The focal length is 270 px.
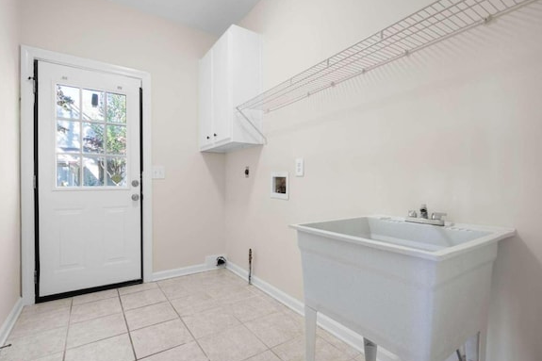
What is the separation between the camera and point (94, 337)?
1.66 metres

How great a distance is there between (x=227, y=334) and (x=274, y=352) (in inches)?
13.6

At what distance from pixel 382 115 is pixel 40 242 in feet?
9.01

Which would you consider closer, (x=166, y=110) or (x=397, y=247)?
(x=397, y=247)

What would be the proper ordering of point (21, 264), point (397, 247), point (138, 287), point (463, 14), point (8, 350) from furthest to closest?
1. point (138, 287)
2. point (21, 264)
3. point (8, 350)
4. point (463, 14)
5. point (397, 247)

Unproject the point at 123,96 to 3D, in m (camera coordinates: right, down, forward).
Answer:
(-1.42, -0.80, 2.53)

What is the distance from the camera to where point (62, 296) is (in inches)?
87.7

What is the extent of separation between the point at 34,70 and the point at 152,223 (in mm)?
1609

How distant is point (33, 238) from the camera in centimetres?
212

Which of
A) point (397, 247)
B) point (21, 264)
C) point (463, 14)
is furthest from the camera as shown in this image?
point (21, 264)

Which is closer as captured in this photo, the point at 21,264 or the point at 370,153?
the point at 370,153

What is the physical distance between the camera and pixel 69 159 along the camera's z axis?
2282mm

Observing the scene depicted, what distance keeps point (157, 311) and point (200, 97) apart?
208 centimetres

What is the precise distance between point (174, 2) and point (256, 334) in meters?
2.86

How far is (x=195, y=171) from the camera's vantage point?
2912mm

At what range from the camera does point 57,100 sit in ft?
7.36

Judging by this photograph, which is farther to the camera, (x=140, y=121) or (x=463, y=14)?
(x=140, y=121)

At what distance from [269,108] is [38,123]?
1.91m

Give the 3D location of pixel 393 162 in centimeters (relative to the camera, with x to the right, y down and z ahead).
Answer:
(65, -9, 144)

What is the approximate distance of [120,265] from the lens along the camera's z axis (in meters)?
2.49

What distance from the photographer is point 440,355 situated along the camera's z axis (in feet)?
2.77

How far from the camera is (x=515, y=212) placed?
1.05 meters

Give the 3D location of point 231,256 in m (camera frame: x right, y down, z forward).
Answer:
(-0.44, 0.85, 2.97)
